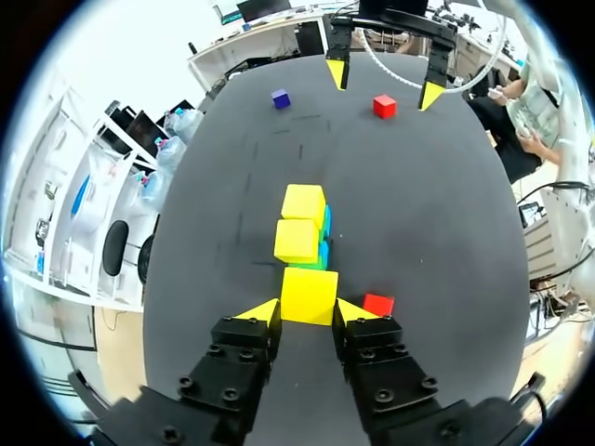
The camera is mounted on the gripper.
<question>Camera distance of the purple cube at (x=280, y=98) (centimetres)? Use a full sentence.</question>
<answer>The range from the camera to the purple cube at (x=280, y=98) is 33.5 cm.</answer>
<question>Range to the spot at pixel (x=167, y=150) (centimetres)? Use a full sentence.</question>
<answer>Seen from the camera, the spot at pixel (x=167, y=150) lies at a depth of 108.2 cm.</answer>
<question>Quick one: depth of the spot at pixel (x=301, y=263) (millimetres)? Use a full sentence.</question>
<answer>The distance between the lens and the spot at pixel (x=301, y=263) is 168 mm.</answer>
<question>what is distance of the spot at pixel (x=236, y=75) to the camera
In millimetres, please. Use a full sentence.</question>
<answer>Measured from the camera, the spot at pixel (x=236, y=75) is 510 mm away.</answer>
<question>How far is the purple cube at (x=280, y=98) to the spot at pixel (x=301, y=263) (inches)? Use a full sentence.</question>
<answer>The vector from the purple cube at (x=280, y=98) to the spot at pixel (x=301, y=263) has a length of 13.5 in.</answer>
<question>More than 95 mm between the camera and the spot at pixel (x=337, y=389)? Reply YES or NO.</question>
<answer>YES</answer>
